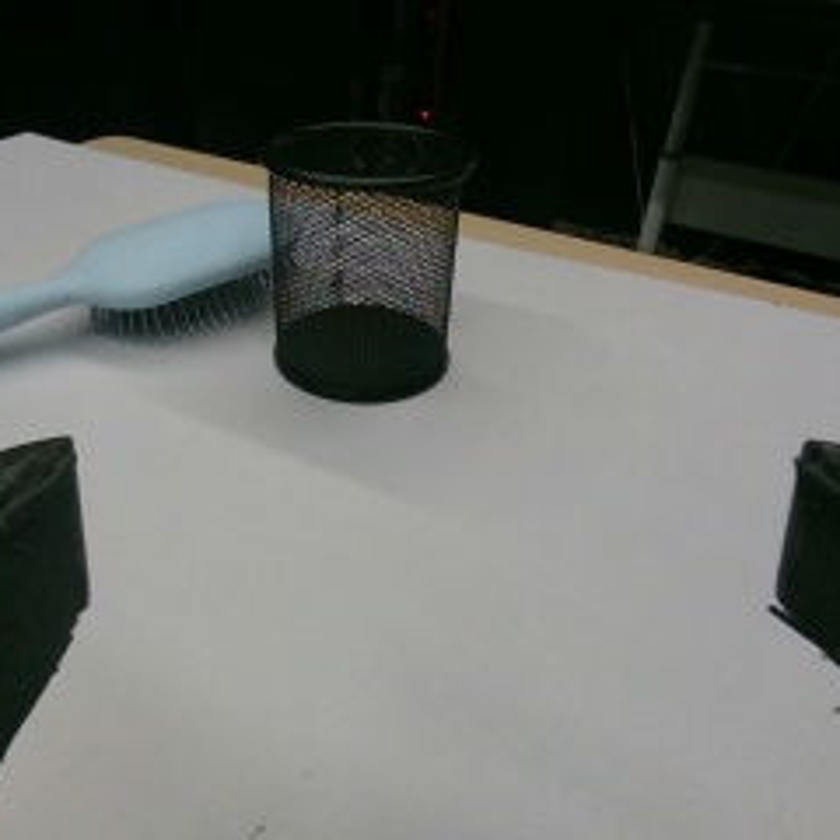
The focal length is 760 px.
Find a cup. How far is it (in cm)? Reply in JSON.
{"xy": [344, 215], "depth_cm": 28.7}
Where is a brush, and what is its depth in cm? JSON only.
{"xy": [169, 274], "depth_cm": 35.4}
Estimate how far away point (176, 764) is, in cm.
19.7
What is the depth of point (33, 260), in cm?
44.4
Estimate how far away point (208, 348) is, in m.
0.37
